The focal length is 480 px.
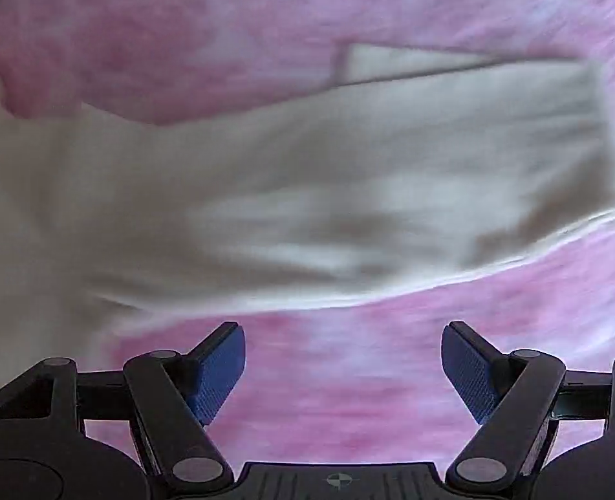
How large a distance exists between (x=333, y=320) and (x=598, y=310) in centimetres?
12.0

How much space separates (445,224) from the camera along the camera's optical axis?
22.0 cm

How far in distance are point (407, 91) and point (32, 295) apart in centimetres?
25.5

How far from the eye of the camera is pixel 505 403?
7.4 cm

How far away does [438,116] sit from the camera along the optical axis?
0.811ft

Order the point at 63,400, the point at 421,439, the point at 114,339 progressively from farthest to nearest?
the point at 114,339 > the point at 421,439 > the point at 63,400

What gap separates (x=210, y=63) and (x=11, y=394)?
0.277 meters

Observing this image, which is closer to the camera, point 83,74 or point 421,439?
point 421,439

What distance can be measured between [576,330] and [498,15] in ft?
0.690

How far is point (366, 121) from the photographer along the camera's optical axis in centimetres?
25.6

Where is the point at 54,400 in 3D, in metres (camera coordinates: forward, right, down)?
(0.073, -0.045, 0.027)

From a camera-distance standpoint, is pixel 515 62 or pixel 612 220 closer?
pixel 612 220

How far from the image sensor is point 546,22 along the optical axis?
0.261 meters

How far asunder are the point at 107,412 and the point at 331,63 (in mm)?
250

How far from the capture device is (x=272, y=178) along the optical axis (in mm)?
253

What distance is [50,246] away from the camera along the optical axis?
0.891 ft

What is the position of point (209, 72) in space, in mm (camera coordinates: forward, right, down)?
(301, -67, -117)

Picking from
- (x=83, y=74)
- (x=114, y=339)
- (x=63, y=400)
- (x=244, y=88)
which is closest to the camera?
(x=63, y=400)

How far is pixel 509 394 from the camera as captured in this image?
7.7cm

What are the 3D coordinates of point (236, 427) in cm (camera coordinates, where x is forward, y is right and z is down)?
(20.0, -3.2, 7.8)

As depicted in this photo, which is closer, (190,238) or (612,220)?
(612,220)

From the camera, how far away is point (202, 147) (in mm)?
274

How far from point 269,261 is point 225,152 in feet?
0.249
